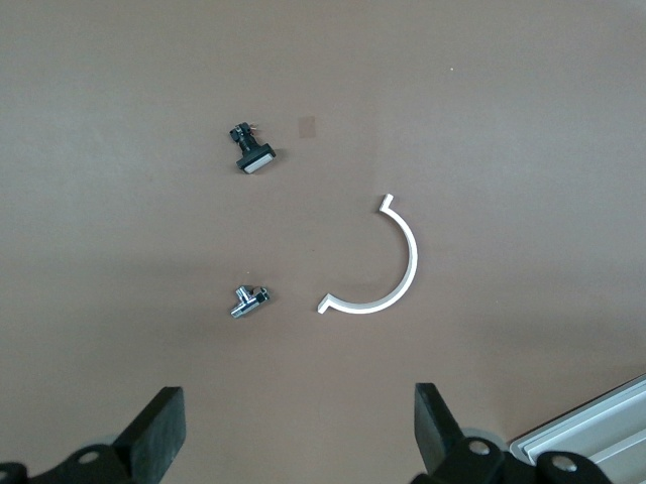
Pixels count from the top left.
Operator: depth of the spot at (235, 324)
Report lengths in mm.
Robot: About 583 millimetres.
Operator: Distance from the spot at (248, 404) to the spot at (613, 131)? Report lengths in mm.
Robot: About 664 millimetres.
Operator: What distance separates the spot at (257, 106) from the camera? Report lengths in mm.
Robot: About 548 millimetres.
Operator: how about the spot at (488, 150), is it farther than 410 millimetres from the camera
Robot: Yes.
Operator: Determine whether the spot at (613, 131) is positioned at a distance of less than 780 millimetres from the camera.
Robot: Yes.
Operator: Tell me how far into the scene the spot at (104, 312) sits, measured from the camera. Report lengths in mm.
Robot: About 583 millimetres.
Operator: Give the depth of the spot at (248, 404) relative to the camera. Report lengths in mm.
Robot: About 597 millimetres.
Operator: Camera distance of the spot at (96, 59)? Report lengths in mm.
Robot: About 542 millimetres.
